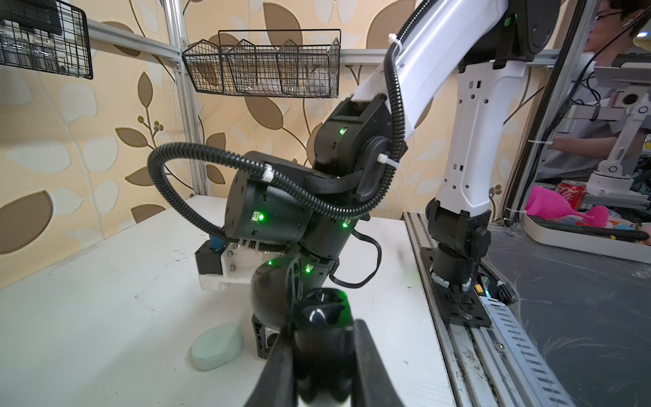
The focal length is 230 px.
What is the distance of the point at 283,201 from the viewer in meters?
0.178

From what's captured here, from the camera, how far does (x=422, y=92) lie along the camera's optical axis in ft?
0.730

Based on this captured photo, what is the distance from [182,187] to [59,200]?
0.317 m

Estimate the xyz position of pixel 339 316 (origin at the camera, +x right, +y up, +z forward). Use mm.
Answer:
(5, -36, 77)

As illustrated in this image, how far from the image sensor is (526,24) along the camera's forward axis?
0.240m

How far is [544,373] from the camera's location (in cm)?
28.7

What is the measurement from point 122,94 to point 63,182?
236 millimetres

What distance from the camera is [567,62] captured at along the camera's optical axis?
514mm

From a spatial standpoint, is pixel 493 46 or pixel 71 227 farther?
pixel 71 227

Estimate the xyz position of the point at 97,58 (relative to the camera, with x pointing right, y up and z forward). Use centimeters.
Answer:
(-50.7, 30.0, 50.4)

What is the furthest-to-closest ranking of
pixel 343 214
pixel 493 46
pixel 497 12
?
pixel 493 46
pixel 497 12
pixel 343 214

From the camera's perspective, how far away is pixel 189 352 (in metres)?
0.294

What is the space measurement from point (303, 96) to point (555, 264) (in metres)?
0.680

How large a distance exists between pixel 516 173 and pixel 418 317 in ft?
1.735

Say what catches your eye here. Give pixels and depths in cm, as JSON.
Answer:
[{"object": "black corrugated hose", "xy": [393, 92], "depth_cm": 19.3}]

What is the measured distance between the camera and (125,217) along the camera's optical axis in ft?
1.948

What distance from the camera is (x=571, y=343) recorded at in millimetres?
324

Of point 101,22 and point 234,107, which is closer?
point 101,22
